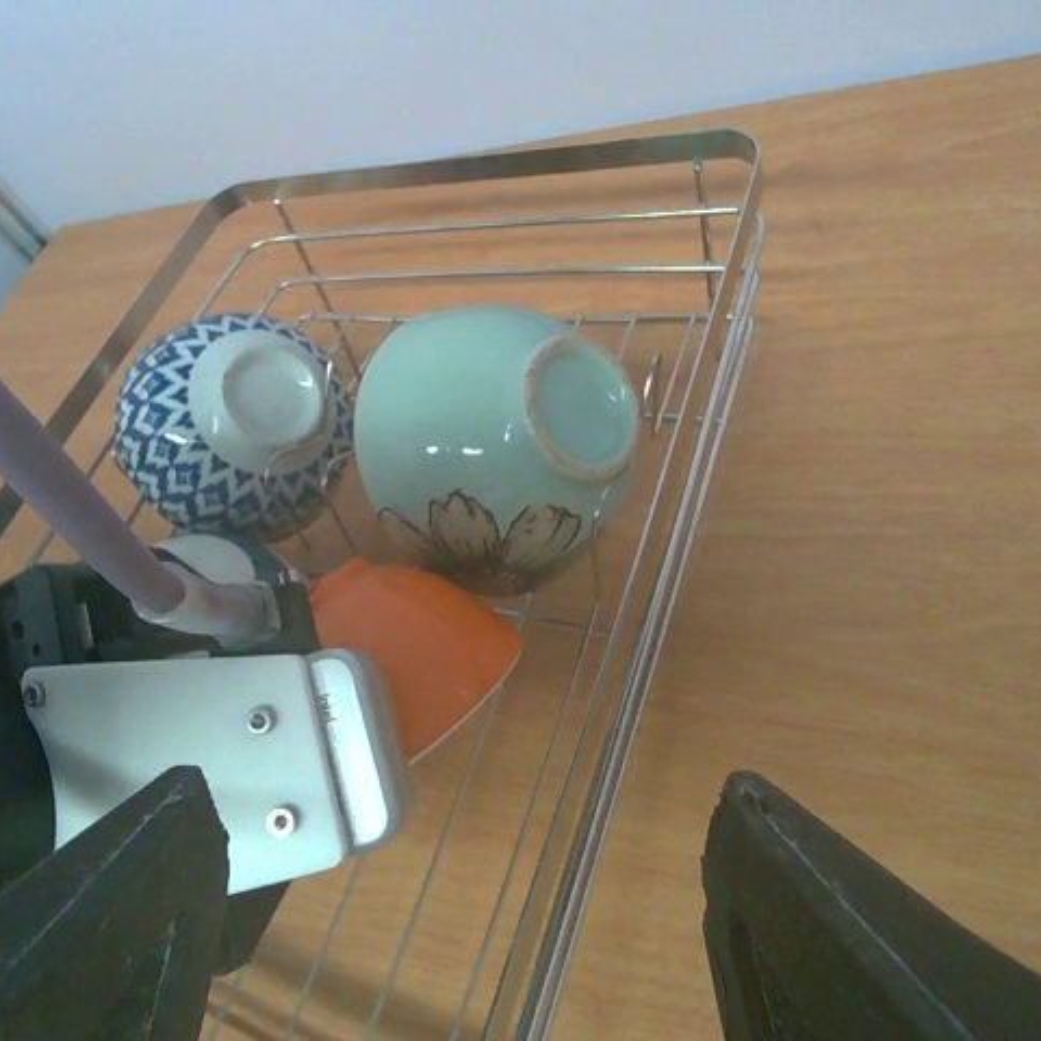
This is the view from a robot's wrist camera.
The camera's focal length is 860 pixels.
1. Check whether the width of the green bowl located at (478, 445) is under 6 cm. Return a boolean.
false
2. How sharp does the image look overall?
Slightly soft and hazy
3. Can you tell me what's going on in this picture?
A metal wire rack on a wooden surface holds several bowls, with a second piece of robotic equipment carrying a camera reaching in from the left and dark gripper fingers in the foreground.
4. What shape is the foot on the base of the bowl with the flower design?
It is a round ring.
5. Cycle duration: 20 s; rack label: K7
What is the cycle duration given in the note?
20 s
